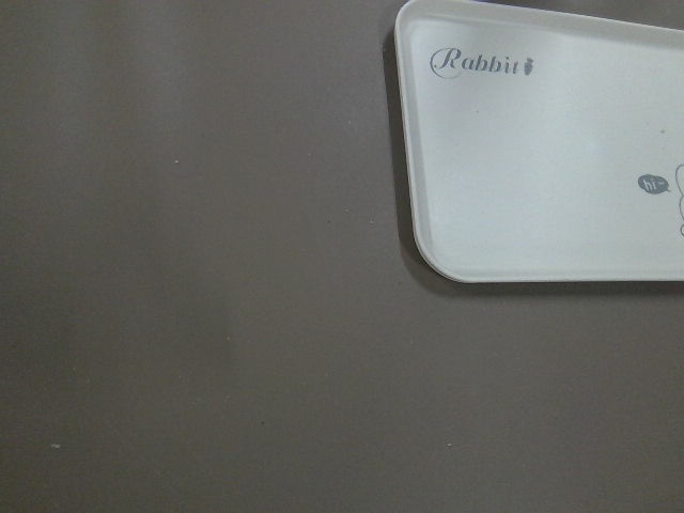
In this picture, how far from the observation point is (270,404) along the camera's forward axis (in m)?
0.278

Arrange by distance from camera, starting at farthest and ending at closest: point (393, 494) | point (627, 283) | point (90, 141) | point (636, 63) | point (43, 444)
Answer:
point (636, 63), point (627, 283), point (90, 141), point (393, 494), point (43, 444)

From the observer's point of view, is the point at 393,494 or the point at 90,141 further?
the point at 90,141

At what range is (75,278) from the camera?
0.274 metres

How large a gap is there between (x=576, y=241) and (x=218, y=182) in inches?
9.80

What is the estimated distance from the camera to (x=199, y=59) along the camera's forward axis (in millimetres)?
330

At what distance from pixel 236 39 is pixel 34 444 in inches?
10.76

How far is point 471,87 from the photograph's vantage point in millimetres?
372

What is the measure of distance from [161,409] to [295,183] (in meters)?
0.155

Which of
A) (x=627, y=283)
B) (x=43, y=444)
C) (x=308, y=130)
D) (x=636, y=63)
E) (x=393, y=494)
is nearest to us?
(x=43, y=444)

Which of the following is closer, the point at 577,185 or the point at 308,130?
the point at 308,130

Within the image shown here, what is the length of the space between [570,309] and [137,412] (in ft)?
0.909

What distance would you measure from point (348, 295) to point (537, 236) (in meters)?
0.142

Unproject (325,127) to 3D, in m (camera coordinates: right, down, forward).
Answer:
(-0.012, -0.089, 0.336)

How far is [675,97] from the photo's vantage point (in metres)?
0.416

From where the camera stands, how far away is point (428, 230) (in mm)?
328

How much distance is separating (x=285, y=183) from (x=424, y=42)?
0.161 metres

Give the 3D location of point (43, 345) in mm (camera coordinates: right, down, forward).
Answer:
(-158, 46, 262)

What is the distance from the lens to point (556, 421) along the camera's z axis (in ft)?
1.022

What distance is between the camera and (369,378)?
0.294m

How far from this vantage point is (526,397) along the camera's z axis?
0.312 meters

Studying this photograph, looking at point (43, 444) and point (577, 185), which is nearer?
point (43, 444)

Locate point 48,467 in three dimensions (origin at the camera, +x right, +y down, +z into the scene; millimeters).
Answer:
(-147, 104, 247)
